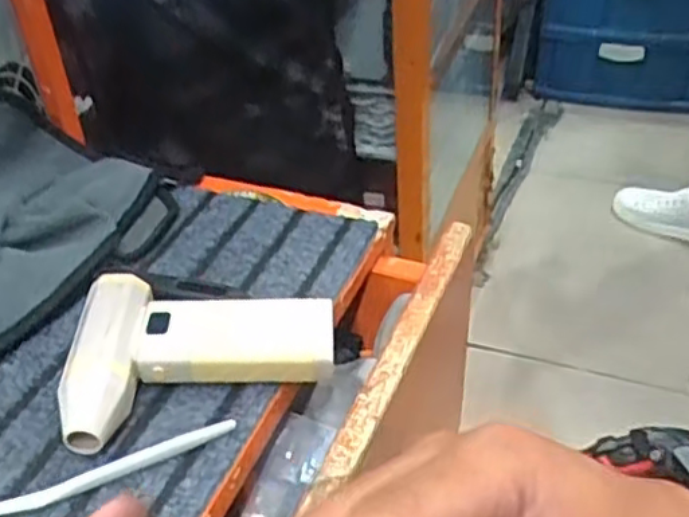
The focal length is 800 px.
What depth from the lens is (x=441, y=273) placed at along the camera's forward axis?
489mm

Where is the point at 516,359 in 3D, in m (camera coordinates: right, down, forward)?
(0.306, 0.182, 1.466)

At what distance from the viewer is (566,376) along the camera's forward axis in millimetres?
1435

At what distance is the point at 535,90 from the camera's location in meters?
2.197

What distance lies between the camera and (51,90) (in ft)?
1.889

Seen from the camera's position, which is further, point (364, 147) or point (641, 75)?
point (641, 75)

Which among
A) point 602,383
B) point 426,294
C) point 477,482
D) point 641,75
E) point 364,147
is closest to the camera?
point 477,482

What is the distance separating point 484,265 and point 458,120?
1.280 feet

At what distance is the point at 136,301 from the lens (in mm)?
432

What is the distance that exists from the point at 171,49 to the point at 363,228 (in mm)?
310

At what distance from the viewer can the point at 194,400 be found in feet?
1.356

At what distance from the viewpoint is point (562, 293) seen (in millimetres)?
1653

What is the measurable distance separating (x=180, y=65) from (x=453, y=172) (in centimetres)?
86.2

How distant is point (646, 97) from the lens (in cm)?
214.7

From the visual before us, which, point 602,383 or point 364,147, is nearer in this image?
point 364,147

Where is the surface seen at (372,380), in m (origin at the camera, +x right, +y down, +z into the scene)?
(0.015, 0.065, 0.426)

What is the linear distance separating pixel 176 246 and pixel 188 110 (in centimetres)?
29.1

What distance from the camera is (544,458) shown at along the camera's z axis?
213mm

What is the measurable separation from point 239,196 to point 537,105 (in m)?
1.794

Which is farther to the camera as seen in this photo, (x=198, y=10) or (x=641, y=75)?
(x=641, y=75)

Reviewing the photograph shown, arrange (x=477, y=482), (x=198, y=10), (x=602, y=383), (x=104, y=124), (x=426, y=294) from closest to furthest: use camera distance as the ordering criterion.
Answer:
(x=477, y=482)
(x=426, y=294)
(x=198, y=10)
(x=104, y=124)
(x=602, y=383)

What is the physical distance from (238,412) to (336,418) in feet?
0.318

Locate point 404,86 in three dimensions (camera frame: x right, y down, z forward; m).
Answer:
(0.075, -0.217, 1.034)
